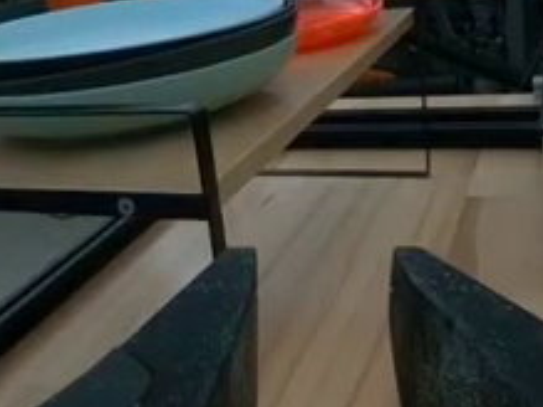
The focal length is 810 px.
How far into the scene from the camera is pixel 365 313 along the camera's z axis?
503 mm

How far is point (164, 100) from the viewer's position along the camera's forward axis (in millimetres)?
359

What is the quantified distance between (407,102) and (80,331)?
0.48 m

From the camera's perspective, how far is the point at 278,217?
66.7cm

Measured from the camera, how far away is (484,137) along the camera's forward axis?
2.481ft

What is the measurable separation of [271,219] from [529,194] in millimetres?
208

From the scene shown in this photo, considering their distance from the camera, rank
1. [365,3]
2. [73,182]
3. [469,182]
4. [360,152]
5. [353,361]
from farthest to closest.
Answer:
[360,152], [469,182], [365,3], [353,361], [73,182]

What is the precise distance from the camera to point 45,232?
3.04 meters

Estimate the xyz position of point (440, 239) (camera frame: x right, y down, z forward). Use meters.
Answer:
(0.123, 0.026, 0.589)

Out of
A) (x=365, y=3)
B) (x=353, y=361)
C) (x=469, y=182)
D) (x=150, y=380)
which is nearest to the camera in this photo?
(x=150, y=380)

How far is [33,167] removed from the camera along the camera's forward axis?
0.37 meters

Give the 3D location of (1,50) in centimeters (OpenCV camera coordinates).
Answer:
(-14.4, -8.1, 42.1)

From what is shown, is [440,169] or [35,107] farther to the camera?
[440,169]

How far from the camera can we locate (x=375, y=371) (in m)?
0.45

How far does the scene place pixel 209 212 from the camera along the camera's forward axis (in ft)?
1.02

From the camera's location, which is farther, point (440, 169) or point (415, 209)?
point (440, 169)

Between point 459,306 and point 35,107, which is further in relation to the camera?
point 35,107

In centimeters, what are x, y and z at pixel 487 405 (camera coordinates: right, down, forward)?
(2.0, 1.8, 7.5)

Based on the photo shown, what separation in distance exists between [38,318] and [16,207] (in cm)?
21.4

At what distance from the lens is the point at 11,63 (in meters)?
0.35

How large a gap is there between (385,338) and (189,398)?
0.42 m

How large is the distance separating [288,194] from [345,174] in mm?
64

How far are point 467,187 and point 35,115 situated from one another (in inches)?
16.50
